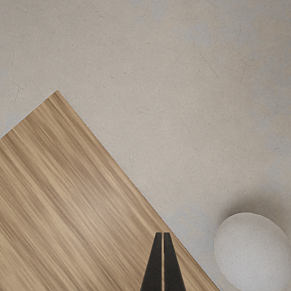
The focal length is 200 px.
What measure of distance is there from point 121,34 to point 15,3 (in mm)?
127

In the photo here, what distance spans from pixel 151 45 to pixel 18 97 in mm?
162

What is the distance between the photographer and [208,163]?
21.6 centimetres

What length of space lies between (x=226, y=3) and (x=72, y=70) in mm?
183

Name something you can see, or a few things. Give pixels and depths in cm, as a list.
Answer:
- ball (254, 254): 15.2 cm

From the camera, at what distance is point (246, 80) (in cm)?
20.9

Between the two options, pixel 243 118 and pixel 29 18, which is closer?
pixel 243 118

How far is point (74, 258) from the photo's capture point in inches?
9.31

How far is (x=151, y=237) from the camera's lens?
0.225m

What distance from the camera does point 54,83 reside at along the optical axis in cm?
23.6

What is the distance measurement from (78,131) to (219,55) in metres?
0.176

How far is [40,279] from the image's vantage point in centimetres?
24.2

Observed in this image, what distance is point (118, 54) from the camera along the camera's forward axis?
8.90 inches

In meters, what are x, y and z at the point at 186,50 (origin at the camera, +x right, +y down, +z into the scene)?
(0.045, -0.104, 0.216)

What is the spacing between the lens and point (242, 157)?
0.211m

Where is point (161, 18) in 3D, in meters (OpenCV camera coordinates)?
(0.018, -0.139, 0.219)
